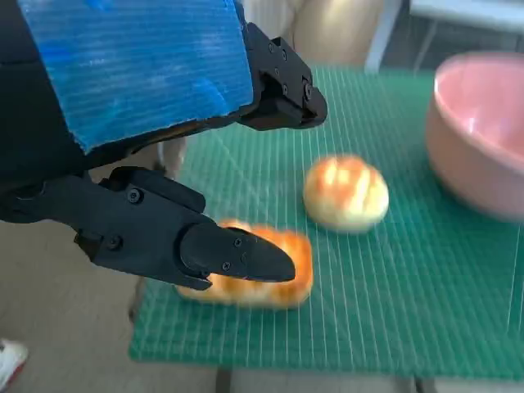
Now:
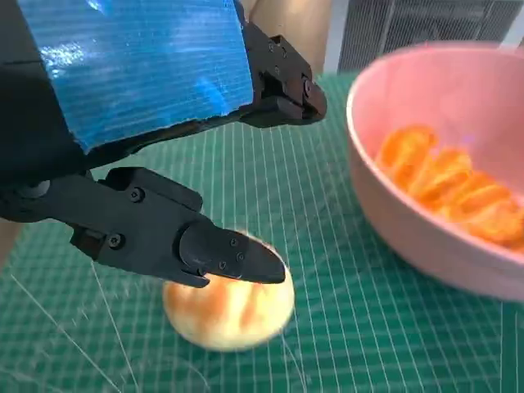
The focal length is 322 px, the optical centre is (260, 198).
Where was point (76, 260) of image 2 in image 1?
[225, 166]
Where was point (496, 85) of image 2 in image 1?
out of view
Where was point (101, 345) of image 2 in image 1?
[253, 216]
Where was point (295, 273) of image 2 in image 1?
hidden
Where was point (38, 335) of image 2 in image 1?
[210, 205]
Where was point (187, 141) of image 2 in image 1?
hidden
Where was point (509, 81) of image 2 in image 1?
out of view
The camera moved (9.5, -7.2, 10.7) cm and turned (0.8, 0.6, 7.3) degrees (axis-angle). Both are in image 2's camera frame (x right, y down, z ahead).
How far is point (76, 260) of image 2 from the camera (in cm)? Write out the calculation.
Match in image 1: (225, 166)
Lens distortion: small
Corrected for the turn = (225, 166) rotated by (-0.8, -0.6, -7.3) degrees = (218, 175)
Disparity in x = 218 - 76 = 142 px
Pixels from centre = 218 - 260 = -42 px
Depth = (focal length * move right - pixels from centre * move ahead) / disparity = (322 * 9.5 - (-42) * 10.7) / 142 = (3059 - (-449.4)) / 142 = 3508.4 / 142 = 24.7 cm
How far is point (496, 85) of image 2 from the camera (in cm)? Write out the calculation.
Match in image 1: out of view, so can't triangulate
Estimated depth: about 24.3 cm
